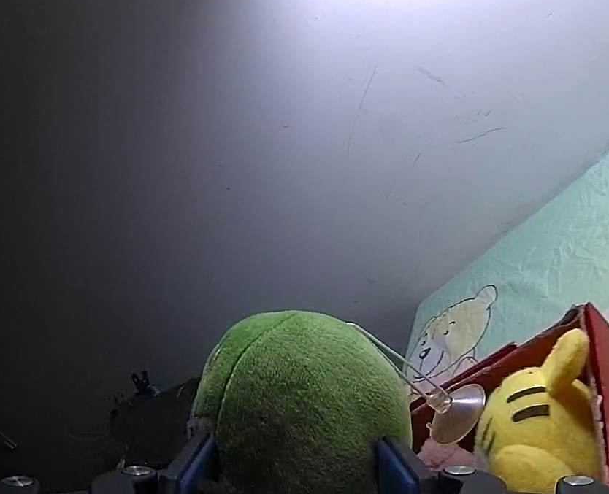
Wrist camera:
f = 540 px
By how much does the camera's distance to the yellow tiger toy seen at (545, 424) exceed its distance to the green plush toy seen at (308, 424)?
The yellow tiger toy seen at (545, 424) sits 3.0in further back.
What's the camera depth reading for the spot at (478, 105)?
Somewhere near 25.4in.
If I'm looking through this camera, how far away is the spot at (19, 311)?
Its depth is about 45.4in.
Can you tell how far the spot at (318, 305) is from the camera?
About 34.9in from the camera.
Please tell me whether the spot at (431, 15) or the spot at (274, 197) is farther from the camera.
The spot at (274, 197) sits farther back.
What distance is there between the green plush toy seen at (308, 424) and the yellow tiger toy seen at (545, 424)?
It comes to 5.1in.
